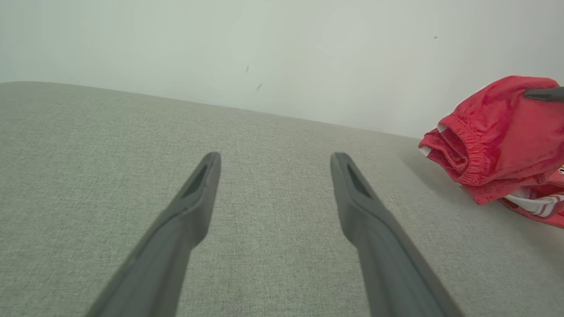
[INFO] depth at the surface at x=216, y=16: 49.5 centimetres
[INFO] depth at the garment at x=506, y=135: 33.6 centimetres
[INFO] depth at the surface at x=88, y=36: 46.3 centimetres
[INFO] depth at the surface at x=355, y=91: 64.0 centimetres
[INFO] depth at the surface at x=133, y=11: 46.0 centimetres
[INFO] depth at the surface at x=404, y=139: 53.9 centimetres
